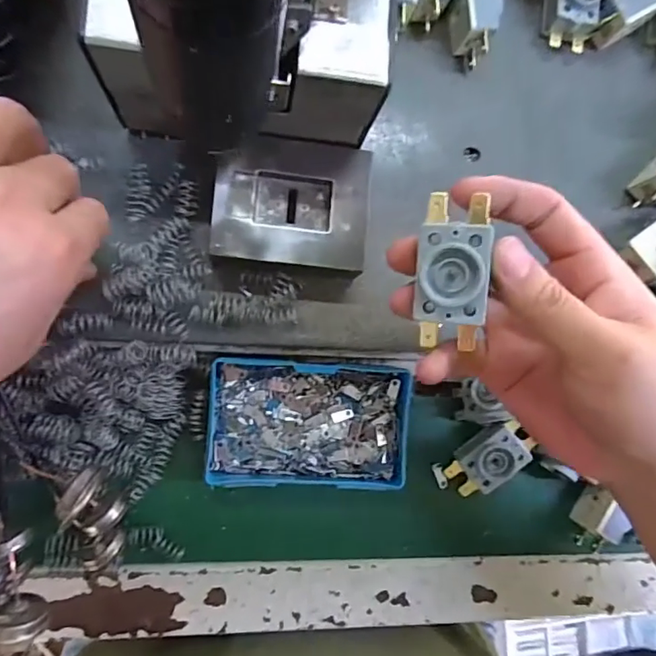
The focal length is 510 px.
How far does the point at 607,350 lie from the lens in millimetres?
181

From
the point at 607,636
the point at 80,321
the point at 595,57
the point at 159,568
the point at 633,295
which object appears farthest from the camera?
the point at 607,636

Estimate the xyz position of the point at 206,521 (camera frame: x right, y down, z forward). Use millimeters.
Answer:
(-72, 115, 299)

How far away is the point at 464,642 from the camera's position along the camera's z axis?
1.219ft

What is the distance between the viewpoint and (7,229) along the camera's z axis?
172 mm

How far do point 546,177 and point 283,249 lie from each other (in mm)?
178

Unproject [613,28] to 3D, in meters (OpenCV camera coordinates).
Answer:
(0.171, -0.180, 0.308)

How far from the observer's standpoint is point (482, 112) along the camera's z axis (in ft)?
1.019

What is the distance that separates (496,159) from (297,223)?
0.443 feet

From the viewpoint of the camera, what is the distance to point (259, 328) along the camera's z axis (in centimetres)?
28.0

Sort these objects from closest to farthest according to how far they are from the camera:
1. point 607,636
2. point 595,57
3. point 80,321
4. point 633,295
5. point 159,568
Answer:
point 633,295
point 80,321
point 159,568
point 595,57
point 607,636

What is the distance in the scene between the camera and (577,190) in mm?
322

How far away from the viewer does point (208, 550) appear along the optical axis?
297 millimetres

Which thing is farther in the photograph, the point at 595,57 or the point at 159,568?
the point at 595,57

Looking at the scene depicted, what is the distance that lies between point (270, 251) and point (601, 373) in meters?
0.157

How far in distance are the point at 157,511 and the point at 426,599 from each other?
172 millimetres

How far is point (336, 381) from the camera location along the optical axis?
0.308m

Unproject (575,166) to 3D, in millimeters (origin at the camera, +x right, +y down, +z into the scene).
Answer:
(155, -101, 322)

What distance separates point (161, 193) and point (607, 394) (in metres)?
0.228

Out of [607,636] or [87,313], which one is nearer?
[87,313]

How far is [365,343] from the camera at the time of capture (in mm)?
296

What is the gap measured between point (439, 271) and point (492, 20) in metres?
0.187

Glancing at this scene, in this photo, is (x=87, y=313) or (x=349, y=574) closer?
(x=87, y=313)
